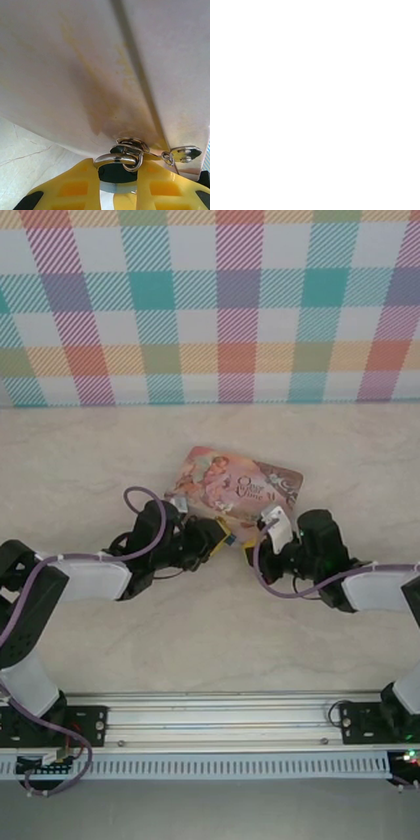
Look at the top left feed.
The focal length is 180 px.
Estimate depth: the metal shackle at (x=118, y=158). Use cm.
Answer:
7.4
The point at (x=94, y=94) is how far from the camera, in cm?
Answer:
6.7
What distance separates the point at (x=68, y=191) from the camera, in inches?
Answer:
2.8
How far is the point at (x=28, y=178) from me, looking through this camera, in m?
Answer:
0.145
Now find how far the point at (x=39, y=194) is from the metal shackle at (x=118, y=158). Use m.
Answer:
0.032
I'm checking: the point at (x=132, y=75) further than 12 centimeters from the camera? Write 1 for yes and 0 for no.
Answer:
0
